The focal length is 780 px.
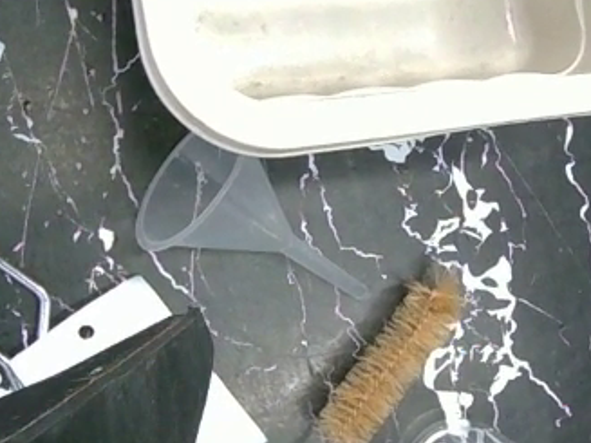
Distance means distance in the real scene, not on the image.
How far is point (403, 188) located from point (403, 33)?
0.072 metres

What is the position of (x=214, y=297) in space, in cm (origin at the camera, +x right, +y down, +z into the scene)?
(-3.3, 3.3, 34.8)

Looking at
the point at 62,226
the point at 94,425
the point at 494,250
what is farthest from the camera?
the point at 494,250

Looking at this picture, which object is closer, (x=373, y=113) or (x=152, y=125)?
(x=373, y=113)

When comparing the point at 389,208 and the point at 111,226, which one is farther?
the point at 389,208

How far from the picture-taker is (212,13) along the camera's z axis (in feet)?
1.117

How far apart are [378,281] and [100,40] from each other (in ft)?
0.512

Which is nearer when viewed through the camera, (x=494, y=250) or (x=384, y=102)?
(x=384, y=102)

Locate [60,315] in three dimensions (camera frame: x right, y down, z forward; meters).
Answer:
(-0.092, 0.038, 0.335)

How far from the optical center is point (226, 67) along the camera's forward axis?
34.3 cm

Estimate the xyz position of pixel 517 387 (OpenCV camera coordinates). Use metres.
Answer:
(0.114, 0.086, 0.387)

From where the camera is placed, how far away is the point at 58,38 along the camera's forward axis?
330mm

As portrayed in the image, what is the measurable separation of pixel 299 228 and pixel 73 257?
3.66 inches

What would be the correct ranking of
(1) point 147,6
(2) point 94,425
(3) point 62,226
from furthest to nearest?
(3) point 62,226 > (1) point 147,6 > (2) point 94,425

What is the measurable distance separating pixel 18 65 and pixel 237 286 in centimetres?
12.2

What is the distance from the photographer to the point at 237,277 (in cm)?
35.0

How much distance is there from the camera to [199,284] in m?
0.347

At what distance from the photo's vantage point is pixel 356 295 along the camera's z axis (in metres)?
0.362

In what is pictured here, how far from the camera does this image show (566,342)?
0.393 m

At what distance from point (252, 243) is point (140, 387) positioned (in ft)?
0.683

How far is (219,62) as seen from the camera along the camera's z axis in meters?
0.342

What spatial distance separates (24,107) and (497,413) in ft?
0.839

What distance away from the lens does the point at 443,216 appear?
0.372m
